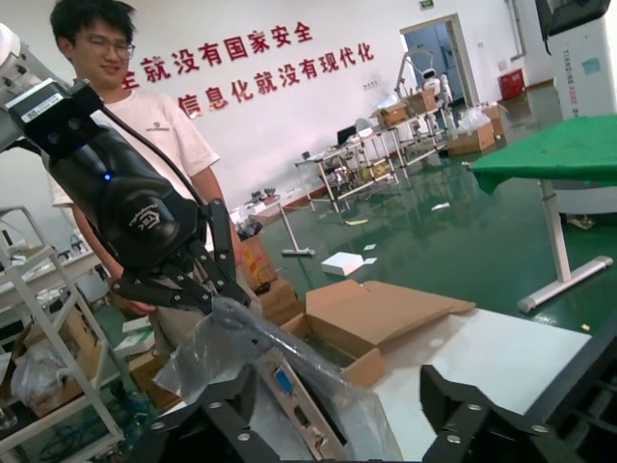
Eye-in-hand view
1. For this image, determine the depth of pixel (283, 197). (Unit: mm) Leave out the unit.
5339
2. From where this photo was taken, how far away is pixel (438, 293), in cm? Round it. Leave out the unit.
204
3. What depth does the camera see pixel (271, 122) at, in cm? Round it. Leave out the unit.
516
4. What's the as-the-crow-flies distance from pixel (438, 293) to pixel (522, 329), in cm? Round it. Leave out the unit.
151
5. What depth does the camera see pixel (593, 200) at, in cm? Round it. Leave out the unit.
193
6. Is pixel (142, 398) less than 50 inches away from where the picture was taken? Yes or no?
no
